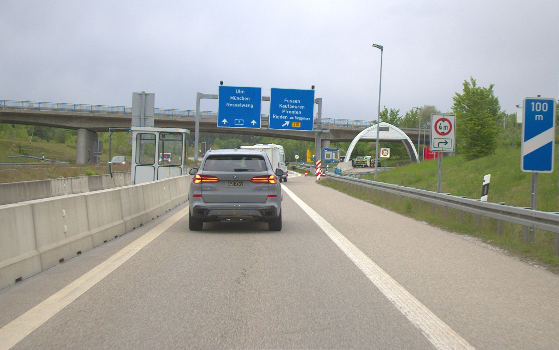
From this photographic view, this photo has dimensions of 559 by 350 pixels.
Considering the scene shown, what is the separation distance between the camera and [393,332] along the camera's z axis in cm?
894

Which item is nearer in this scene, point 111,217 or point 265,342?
point 265,342

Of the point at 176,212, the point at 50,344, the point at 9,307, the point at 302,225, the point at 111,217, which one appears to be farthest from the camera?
the point at 176,212

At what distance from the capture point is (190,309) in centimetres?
1015

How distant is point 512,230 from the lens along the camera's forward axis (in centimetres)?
2068

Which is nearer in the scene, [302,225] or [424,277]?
[424,277]

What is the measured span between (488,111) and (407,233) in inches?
1960

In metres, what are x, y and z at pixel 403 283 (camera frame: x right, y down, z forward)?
(1.56, 1.39, 12.44)

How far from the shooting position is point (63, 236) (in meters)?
14.3

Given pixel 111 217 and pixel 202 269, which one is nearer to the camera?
pixel 202 269

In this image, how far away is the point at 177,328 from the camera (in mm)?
9083

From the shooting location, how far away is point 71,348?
26.5 ft

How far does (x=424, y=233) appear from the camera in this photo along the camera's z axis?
2093 cm

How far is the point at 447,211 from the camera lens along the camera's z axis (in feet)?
82.8

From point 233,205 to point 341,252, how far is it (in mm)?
3829

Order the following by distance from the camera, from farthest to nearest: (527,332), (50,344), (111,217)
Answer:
(111,217) > (527,332) > (50,344)

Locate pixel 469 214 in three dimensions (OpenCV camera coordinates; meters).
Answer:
(4.64, 1.04, 24.17)

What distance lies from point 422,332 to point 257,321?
5.15ft

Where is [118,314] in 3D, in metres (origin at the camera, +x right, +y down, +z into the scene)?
(-1.56, 1.39, 9.77)

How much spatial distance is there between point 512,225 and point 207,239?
655 centimetres

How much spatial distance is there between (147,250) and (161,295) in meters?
5.27

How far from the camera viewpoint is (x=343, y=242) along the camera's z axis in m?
18.6

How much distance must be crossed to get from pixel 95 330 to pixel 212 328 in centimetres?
104
